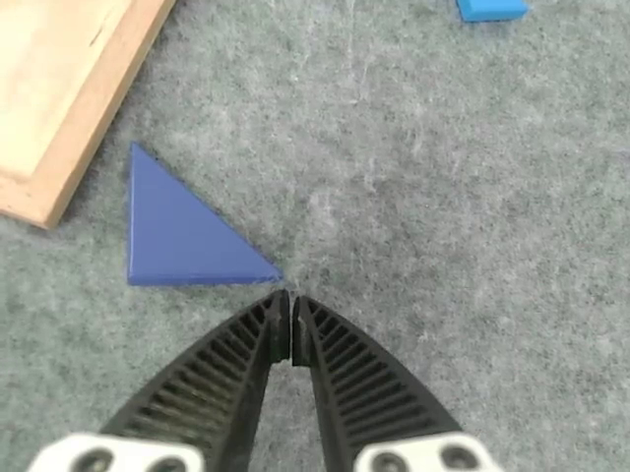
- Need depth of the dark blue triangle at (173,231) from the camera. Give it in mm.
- 145 millimetres.
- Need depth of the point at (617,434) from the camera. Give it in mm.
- 184 millimetres.
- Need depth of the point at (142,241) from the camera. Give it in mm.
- 141 millimetres.
